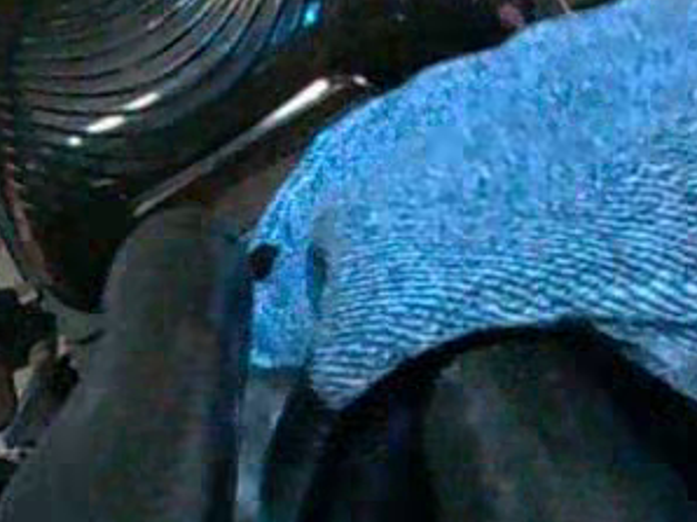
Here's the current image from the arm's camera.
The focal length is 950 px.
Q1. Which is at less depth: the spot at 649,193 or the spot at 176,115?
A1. The spot at 649,193.

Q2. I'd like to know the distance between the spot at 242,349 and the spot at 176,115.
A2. Around 75.0 cm, point to point.

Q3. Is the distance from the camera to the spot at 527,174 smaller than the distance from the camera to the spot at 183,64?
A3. Yes

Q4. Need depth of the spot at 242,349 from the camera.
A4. Depth: 7.4 cm.

